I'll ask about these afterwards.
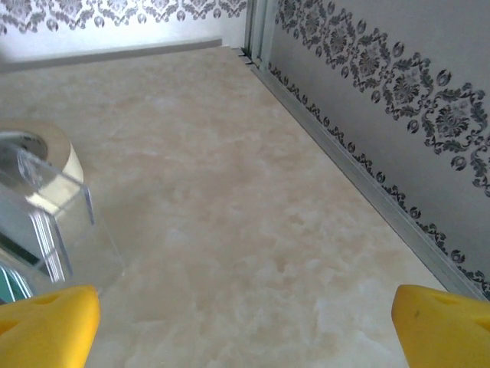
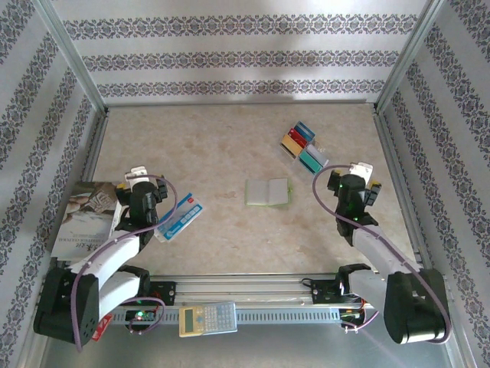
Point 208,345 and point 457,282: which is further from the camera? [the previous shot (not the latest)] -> Point 457,282.
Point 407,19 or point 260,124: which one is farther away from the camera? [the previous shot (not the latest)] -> Point 260,124.
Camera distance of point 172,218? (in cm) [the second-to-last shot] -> 26.6 cm.
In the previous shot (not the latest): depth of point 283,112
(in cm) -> 38.8 cm.
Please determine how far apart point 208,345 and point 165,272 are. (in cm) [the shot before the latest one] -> 6.3 cm.
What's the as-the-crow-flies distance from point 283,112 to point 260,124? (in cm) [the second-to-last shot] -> 4.3 cm.
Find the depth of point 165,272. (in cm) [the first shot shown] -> 23.2 cm.
